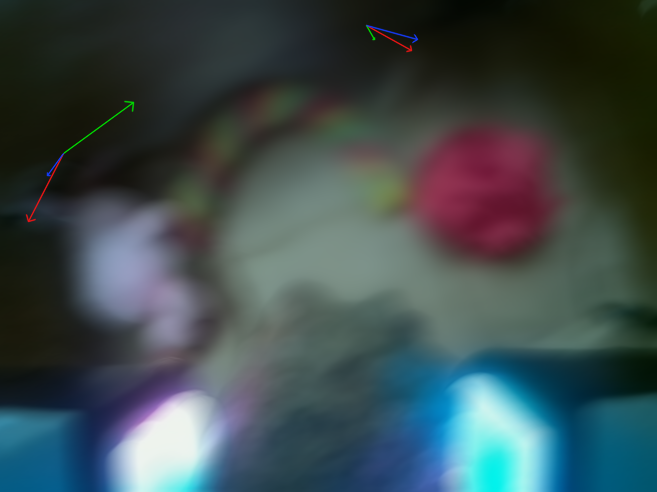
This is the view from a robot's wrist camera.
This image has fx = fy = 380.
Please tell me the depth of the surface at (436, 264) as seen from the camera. 189 mm
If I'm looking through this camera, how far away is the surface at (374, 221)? 195 mm
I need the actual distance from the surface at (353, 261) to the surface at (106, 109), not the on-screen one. 139 mm
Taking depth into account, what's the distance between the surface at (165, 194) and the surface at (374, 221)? 105 mm
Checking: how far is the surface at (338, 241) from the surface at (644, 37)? 142 mm
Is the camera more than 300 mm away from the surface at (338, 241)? no
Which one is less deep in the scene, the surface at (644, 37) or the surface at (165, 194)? the surface at (644, 37)
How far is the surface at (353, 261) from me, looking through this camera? 194 mm
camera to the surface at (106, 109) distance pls 170 mm
